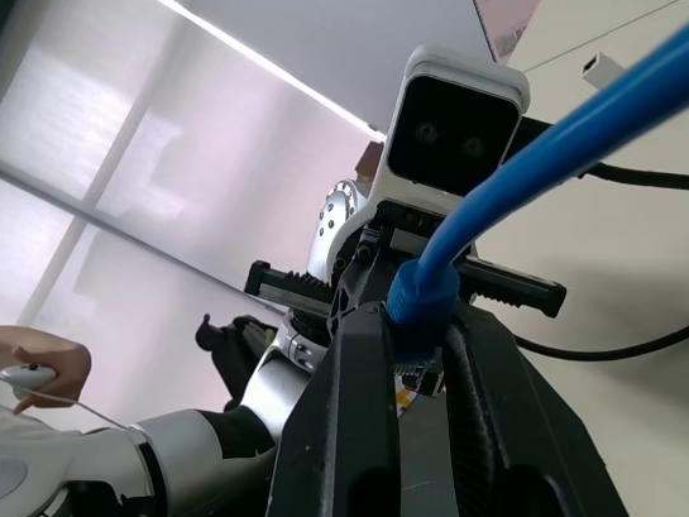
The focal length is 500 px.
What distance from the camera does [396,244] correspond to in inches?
7.11

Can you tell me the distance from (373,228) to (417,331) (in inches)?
3.89

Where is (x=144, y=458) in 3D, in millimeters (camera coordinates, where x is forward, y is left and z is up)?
(266, 106, -107)

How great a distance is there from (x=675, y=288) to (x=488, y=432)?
0.263 metres

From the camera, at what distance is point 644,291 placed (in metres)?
0.287

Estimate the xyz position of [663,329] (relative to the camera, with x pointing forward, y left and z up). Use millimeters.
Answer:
(265, -174, -39)

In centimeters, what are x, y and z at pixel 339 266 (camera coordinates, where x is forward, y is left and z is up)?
(20.7, 0.2, -0.3)

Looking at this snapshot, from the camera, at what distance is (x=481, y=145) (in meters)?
0.171

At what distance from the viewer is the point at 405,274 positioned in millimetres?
88

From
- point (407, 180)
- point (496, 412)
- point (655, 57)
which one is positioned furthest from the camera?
point (407, 180)

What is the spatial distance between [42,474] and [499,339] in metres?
0.241

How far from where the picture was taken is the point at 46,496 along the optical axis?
0.734ft

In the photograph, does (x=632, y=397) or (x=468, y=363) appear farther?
(x=632, y=397)

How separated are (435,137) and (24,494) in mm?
230

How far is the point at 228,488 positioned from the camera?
0.937 ft

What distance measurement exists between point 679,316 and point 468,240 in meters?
0.249

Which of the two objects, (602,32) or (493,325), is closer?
(493,325)

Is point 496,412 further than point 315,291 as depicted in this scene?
No

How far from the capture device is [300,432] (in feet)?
0.212

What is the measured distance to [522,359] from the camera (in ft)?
0.241

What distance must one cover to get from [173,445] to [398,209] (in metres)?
0.192

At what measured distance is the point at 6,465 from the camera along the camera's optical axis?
0.226 meters

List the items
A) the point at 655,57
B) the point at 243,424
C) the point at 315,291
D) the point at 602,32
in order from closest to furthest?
1. the point at 655,57
2. the point at 315,291
3. the point at 243,424
4. the point at 602,32
